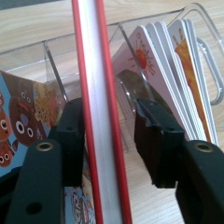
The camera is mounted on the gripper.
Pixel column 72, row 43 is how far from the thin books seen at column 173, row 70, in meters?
0.105 meters.

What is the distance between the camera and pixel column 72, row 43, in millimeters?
209 millimeters.

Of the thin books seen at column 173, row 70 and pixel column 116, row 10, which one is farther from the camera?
Pixel column 116, row 10.

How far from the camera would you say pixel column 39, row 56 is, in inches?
8.3 inches.

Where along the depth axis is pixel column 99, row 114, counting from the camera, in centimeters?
8.5 centimeters.

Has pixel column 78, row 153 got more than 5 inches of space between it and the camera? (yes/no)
No.

